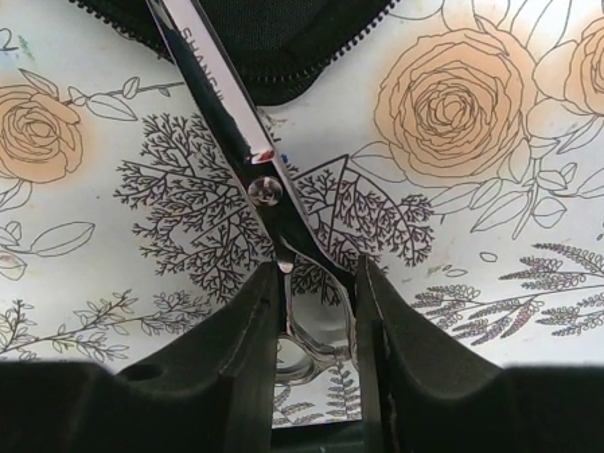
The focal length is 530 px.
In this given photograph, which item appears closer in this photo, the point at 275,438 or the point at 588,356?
the point at 588,356

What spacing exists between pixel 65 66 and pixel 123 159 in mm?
25

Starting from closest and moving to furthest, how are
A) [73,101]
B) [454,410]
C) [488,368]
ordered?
[454,410]
[488,368]
[73,101]

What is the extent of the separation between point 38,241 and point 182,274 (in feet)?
0.13

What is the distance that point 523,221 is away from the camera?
0.472 ft

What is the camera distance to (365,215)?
0.471 ft

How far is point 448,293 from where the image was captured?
15.7 cm

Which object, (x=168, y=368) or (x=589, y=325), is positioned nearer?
(x=168, y=368)

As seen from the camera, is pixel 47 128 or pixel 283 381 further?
pixel 283 381

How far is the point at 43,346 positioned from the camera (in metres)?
0.17

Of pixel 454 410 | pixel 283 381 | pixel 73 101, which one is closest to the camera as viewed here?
pixel 454 410

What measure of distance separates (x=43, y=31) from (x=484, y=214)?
0.389 ft

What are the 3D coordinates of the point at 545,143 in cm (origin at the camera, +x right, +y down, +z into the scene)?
(6.3, -2.1, 13.2)

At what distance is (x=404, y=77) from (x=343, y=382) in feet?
0.33

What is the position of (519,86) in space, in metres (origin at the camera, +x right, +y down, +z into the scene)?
(0.053, -0.034, 0.125)

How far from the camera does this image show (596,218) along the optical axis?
14.3 centimetres

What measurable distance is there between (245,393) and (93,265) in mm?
90

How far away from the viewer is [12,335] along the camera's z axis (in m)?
0.17

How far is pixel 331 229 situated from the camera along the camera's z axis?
0.15 metres

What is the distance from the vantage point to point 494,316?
161 mm

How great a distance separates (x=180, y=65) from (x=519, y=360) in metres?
0.14

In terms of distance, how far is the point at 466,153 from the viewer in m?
0.13

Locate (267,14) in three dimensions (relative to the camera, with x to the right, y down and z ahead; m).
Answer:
(-0.007, -0.044, 0.109)
